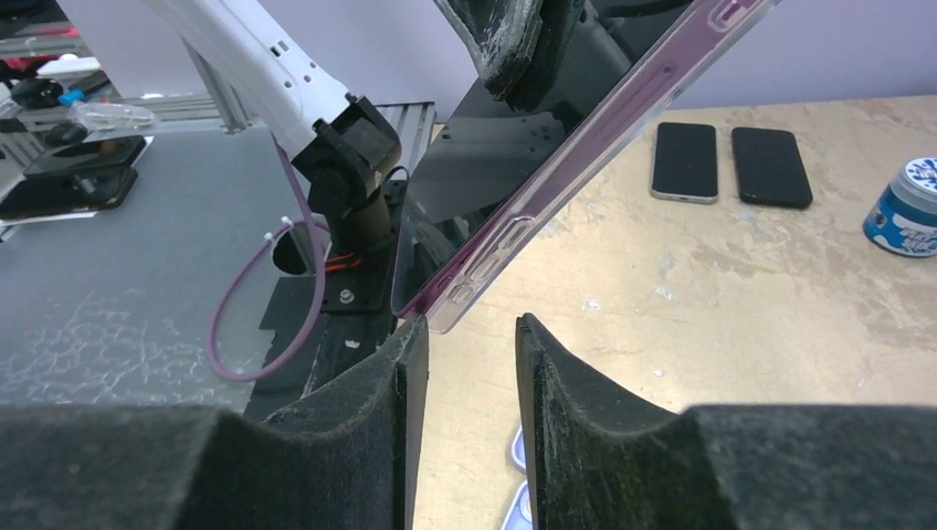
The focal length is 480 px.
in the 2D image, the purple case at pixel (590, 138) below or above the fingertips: above
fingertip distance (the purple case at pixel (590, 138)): 2.9 inches
